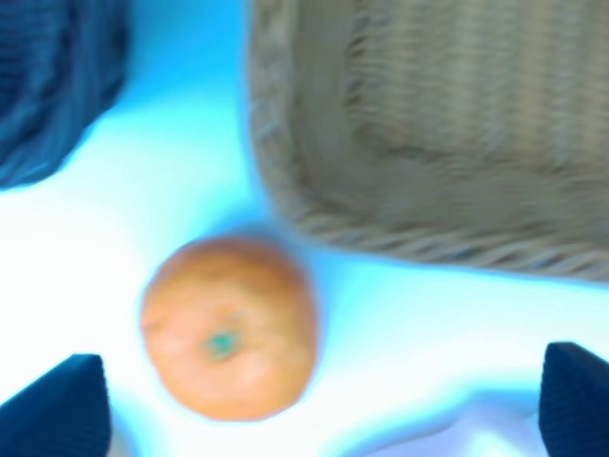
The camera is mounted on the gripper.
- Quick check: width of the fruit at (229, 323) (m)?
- Probably around 0.064 meters.
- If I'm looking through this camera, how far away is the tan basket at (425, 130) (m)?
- 0.231 meters from the camera.
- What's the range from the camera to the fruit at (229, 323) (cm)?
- It's about 20.2 centimeters away.
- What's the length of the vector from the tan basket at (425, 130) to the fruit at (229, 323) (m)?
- Around 0.109 meters.
